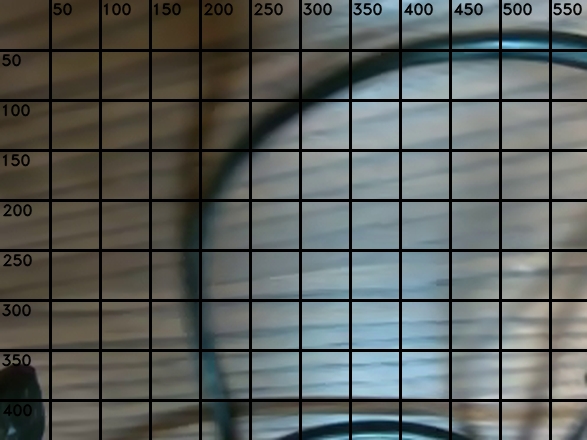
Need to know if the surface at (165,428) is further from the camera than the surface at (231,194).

yes

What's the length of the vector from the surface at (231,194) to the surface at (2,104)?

~4.9 centimetres

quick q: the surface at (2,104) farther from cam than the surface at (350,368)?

no

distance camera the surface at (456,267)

~13.4 centimetres

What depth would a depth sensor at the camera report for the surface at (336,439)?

~15.4 centimetres

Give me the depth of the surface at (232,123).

~11.8 centimetres

